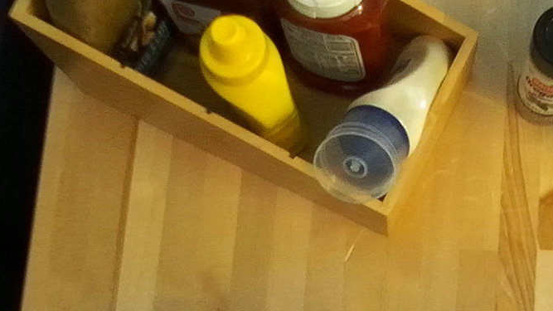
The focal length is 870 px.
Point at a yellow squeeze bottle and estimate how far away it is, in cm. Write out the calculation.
Pixel: (244, 70)
Endpoints: (233, 104), (282, 62)
Span in pixels = sqrt((282 - 233)**2 + (104 - 62)**2) = 65 px
True span ~ 4.0 cm
Depth = focal length * true span / span in pixels = 870 * 4.0 / 65 = 53.5 cm
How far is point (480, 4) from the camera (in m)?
0.675
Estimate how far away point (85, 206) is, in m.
0.666
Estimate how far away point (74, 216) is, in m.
0.665
